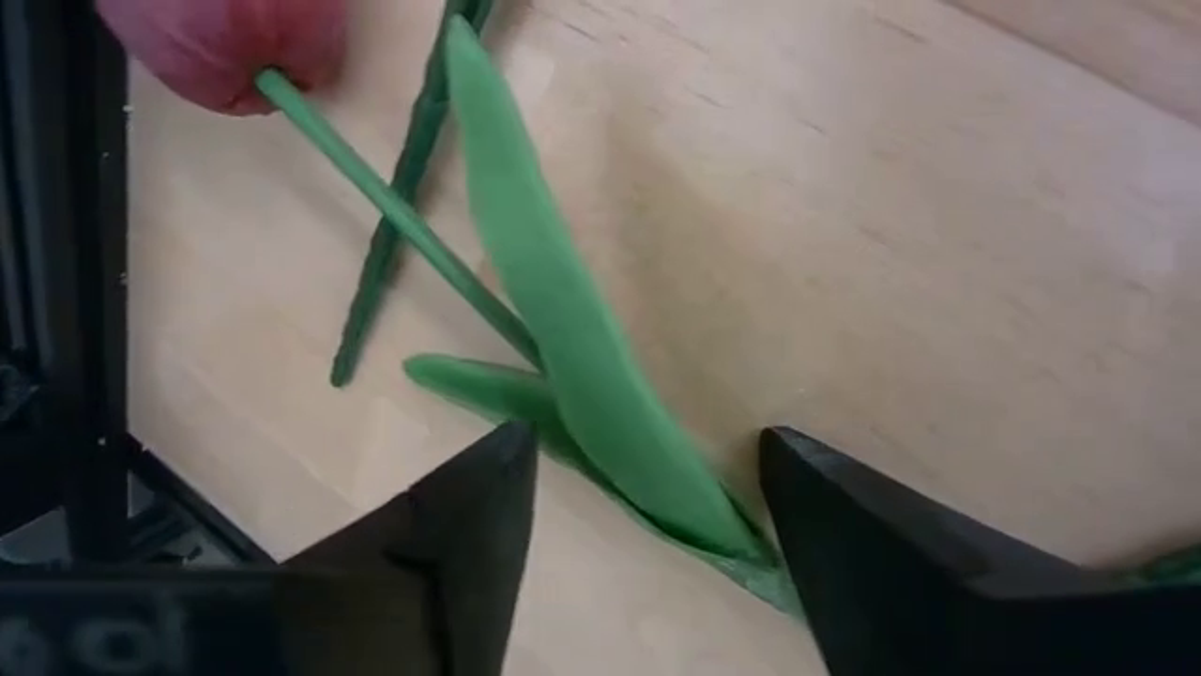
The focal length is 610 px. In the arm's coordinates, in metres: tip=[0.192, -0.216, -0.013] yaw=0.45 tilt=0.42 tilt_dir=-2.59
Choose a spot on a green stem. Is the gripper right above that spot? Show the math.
Green stem: pixel (273, 83)
Where the gripper would land: (660, 449)
Offset right in the image ≈ -0.061 m
Offset up in the image ≈ 0.062 m
Image right, in the arm's axes = (cos(yaw), sin(yaw)) = (cos(0.45), sin(0.45)) = (0.900, 0.435)
Image up, in the arm's axes = (-sin(yaw), cos(yaw)) = (-0.435, 0.900)
Move = offset right × image right + offset up × image up = -0.061 × (0.900, 0.435) + 0.062 × (-0.435, 0.900) = (-0.082, 0.029) m
Target = tip + move = (0.192, -0.216) + (-0.082, 0.029) = (0.110, -0.187) m
Distance to move = √((-0.082)² + 0.029²) = 0.087 m
Lined up (within 0.02 m)? 0.087 ≥ 0.02, so no
